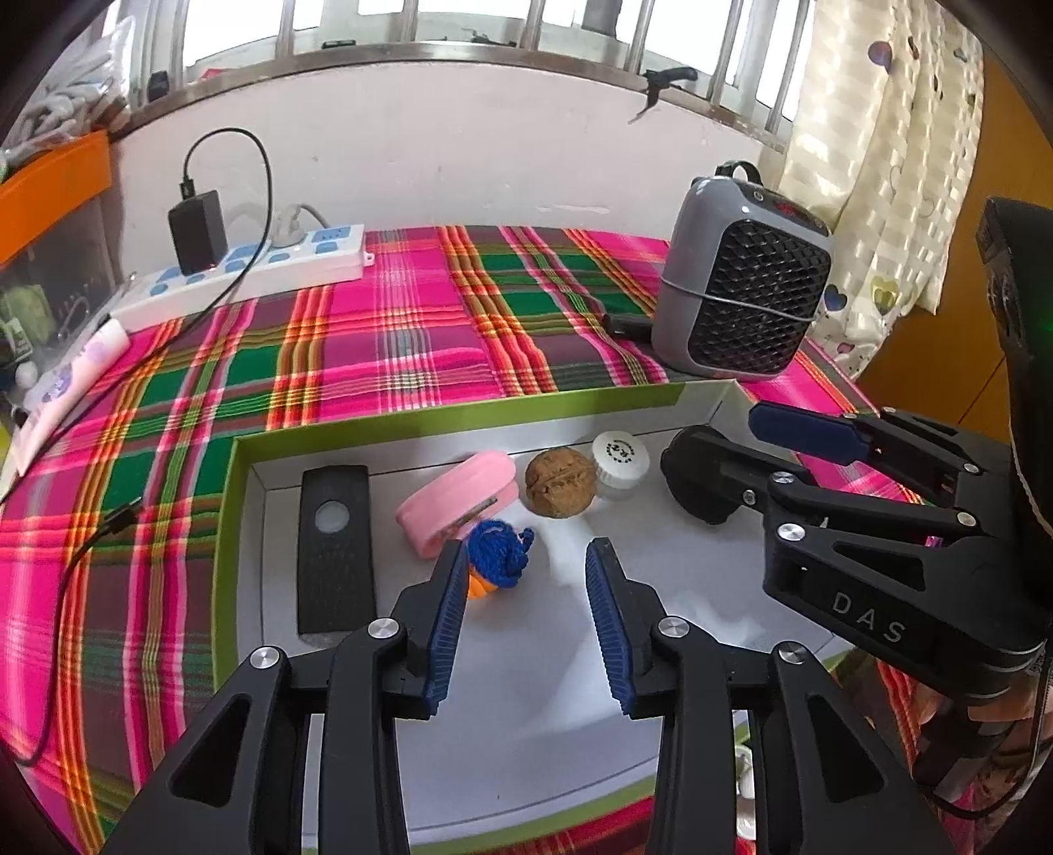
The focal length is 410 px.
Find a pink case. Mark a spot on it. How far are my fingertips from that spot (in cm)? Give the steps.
Where the fingertips would meet: pixel (525, 552), depth ≈ 13.1 cm
Pink case: pixel (480, 485), depth ≈ 14.3 cm
Forward = object depth − fingertip depth = 14.3 − 13.1 = 1.2 cm
Right of the fingertips ≈ -1.6 cm
Down from the fingertips ≈ -2.1 cm
Straight-line distance = √(forward² + right² + down²) = √(1.2² + (-1.6)² + (-2.1)²) = 2.9 cm
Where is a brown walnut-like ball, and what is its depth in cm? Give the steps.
Location: (561, 476)
Edges: (525, 482), (595, 482)
Span in pixels = 595 − 525 = 70 px
Real span ≈ 2.8 cm
Distance from the camera = focal length × real span ÷ span in pixels = 410 × 2.8 ÷ 70 = 16.4 cm
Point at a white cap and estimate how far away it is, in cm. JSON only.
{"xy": [623, 461], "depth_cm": 16.7}
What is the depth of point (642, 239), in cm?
44.2
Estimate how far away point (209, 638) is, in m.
0.105
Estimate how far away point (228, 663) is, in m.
0.081
